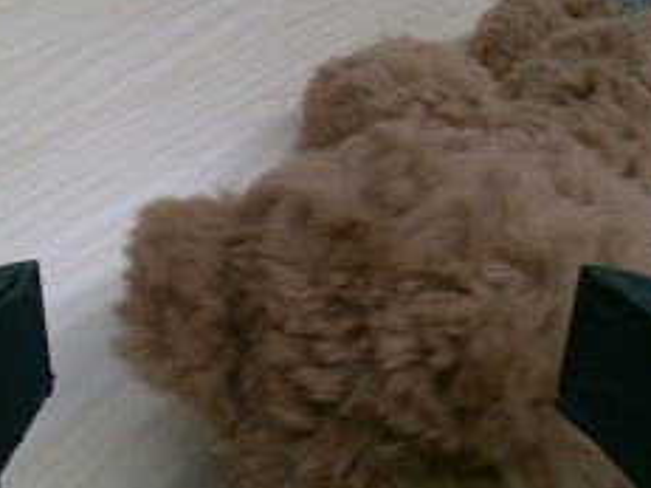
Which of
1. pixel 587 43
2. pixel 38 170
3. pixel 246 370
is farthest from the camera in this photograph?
pixel 38 170

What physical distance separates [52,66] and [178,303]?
177mm

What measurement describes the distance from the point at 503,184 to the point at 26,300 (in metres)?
0.09

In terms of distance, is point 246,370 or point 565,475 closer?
point 565,475

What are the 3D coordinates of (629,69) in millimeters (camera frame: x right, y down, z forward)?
(87, -50, 189)

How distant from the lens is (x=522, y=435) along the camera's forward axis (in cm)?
11.4

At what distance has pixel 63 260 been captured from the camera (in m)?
0.22

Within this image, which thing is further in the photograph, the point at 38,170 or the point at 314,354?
the point at 38,170

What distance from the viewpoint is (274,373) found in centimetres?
12.9

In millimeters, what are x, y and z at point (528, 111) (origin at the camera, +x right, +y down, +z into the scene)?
(60, -39, 193)

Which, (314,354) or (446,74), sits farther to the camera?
(446,74)

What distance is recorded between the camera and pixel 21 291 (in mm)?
83

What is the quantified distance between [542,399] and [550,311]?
0.02 meters

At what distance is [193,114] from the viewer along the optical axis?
27.4 cm

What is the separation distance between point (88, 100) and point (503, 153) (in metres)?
0.20

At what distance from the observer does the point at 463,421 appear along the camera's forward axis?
0.12 metres

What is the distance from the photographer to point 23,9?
10.90 inches

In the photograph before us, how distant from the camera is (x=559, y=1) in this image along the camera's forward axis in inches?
11.96

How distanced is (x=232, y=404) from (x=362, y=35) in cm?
25.7

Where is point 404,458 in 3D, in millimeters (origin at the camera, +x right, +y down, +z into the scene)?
(15, 41, 119)

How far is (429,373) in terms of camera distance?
0.12 m

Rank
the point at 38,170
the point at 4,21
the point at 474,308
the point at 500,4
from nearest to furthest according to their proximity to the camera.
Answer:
the point at 474,308, the point at 38,170, the point at 4,21, the point at 500,4

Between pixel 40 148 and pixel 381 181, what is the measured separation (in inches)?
6.82
